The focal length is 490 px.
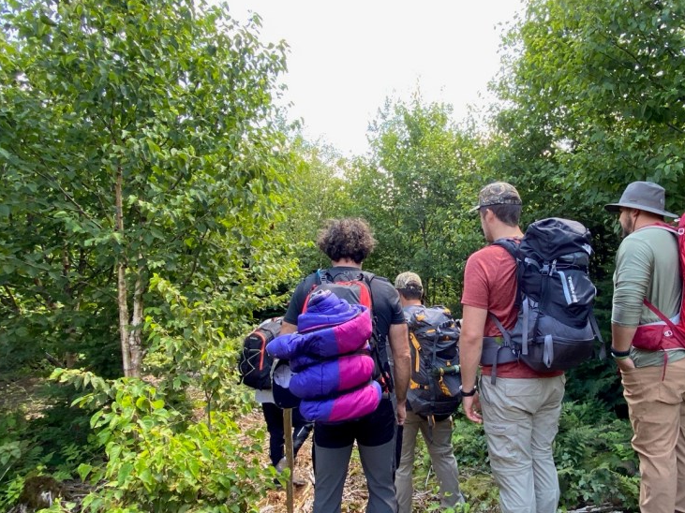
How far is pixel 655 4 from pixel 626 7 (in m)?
0.33

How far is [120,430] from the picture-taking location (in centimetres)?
293

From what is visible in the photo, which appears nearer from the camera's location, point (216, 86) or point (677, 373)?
point (677, 373)

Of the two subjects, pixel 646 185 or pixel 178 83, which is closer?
pixel 646 185

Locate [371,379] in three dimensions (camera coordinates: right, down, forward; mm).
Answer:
(186, 672, 2646)

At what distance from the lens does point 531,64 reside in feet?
20.2

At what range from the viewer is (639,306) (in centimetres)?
256

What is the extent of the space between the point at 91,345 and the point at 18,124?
8.86 feet

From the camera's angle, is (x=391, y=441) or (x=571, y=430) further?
(x=571, y=430)

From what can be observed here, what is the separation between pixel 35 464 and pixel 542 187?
291 inches

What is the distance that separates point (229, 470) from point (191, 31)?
15.0 feet

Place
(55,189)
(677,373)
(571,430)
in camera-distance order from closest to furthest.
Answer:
1. (677,373)
2. (571,430)
3. (55,189)

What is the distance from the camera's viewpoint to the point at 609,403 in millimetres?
5475

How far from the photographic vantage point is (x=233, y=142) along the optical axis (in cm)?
565

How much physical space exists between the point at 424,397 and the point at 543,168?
4.78 meters

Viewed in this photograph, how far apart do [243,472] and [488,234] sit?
190 centimetres

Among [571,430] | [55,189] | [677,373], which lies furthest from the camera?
[55,189]

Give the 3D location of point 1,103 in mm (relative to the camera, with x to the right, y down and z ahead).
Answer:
(-2843, -1303, 5000)

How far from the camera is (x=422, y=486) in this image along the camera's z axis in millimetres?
4556

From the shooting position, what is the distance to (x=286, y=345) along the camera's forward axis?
262 cm

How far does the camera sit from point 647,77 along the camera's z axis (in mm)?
4486

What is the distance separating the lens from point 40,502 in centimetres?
545

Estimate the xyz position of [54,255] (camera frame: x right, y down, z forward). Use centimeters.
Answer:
(-296, 1, 600)
